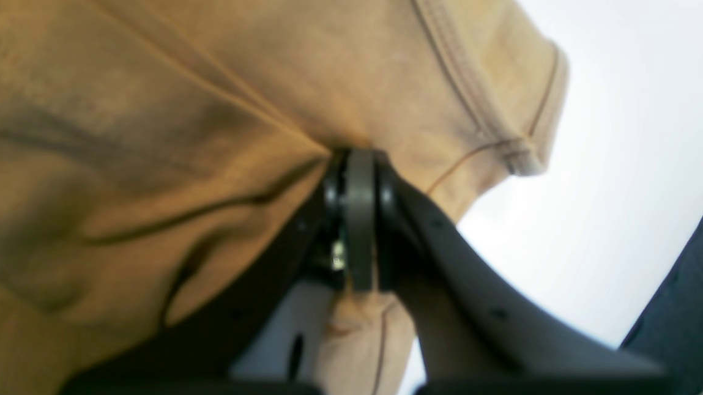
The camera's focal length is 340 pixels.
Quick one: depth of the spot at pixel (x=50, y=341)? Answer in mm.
~104 mm
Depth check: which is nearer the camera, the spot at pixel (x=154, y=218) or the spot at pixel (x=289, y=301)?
the spot at pixel (x=289, y=301)
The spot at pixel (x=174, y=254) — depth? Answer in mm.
~110 mm
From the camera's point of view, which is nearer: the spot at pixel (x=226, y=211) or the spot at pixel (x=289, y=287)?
the spot at pixel (x=289, y=287)
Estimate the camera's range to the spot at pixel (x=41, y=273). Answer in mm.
~100 mm
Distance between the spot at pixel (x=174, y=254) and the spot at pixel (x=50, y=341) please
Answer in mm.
~44 mm
